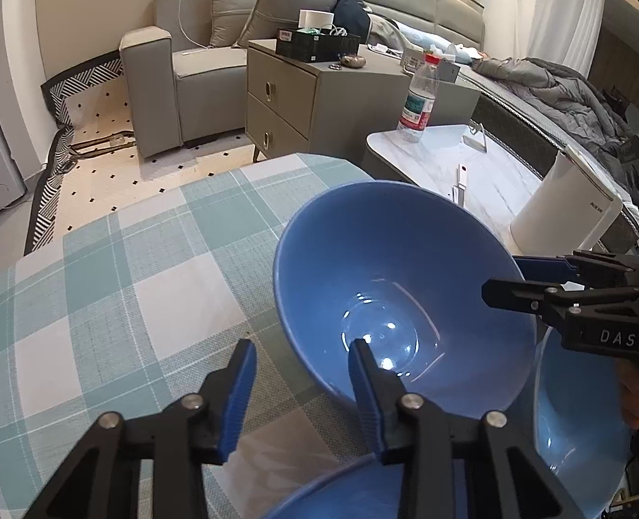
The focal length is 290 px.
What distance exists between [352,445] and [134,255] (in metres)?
0.24

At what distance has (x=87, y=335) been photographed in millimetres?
173

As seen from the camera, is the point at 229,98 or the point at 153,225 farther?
the point at 229,98

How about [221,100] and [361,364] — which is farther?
[221,100]

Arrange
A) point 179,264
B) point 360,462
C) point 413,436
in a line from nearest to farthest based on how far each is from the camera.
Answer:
point 413,436 → point 360,462 → point 179,264

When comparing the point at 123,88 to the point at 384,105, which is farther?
the point at 123,88

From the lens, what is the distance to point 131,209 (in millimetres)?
260

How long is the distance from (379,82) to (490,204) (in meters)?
0.38

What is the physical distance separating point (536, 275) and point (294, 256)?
0.599 ft

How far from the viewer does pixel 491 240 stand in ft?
0.62

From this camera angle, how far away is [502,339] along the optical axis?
166 millimetres

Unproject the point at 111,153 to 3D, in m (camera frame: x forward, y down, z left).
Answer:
(1.036, -0.522, 0.974)

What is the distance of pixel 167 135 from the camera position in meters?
0.97

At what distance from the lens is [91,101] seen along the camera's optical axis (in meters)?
1.10

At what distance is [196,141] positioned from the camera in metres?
1.13

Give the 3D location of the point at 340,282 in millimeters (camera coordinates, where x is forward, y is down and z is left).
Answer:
(207, 16, -15)

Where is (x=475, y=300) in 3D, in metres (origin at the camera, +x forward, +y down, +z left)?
(0.197, 0.030, -0.120)

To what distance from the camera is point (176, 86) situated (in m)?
0.83

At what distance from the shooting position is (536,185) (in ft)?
2.31

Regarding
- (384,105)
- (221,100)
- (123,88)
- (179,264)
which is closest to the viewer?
(179,264)

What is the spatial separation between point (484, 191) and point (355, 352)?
2.042 ft

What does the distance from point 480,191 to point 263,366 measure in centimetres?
59.6

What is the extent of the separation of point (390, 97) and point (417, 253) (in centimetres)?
60.2
